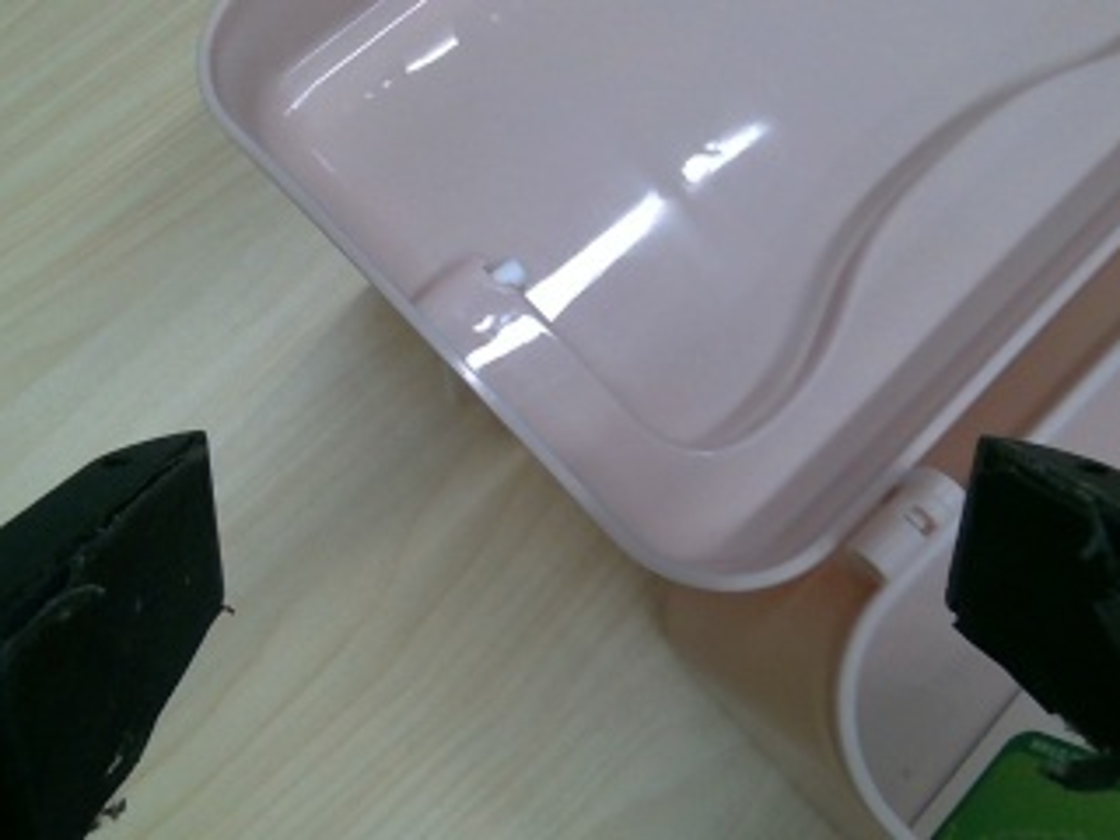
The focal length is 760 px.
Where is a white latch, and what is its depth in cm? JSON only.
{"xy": [918, 512], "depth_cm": 12.2}
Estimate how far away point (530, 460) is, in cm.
24.9
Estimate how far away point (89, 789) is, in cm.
6.7
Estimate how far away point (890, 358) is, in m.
0.15
